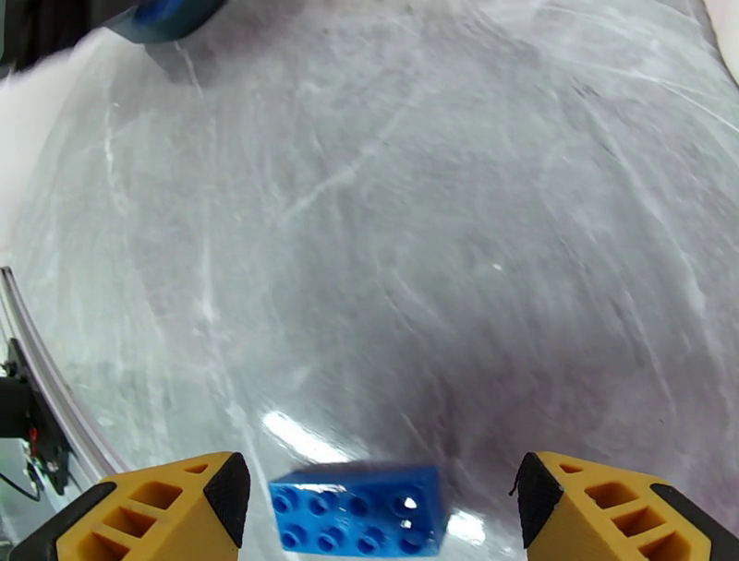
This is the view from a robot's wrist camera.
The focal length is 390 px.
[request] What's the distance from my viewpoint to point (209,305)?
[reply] Estimated at 17.9 cm.
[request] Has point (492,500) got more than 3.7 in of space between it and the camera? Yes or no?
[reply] Yes
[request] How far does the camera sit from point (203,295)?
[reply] Point (203,295) sits about 18.1 cm away.
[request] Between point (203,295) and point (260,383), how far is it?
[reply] approx 5.5 cm
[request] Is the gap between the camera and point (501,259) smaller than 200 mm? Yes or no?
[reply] Yes
